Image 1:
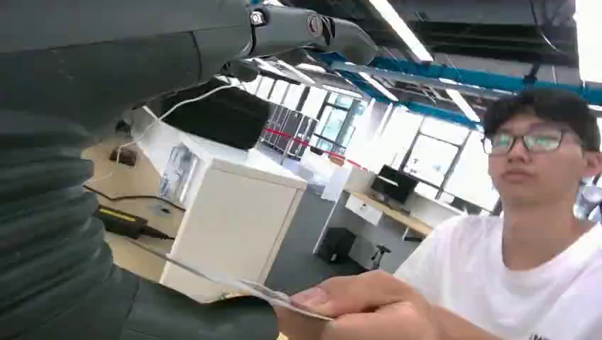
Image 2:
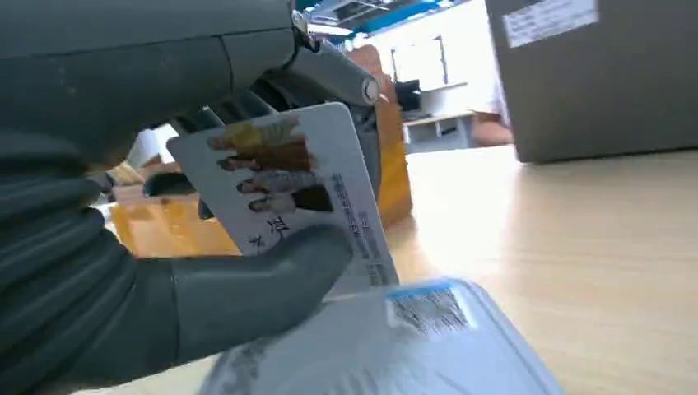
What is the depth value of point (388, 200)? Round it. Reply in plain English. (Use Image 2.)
I'd estimate 28 cm.
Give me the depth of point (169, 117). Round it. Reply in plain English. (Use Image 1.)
Somewhere near 54 cm.
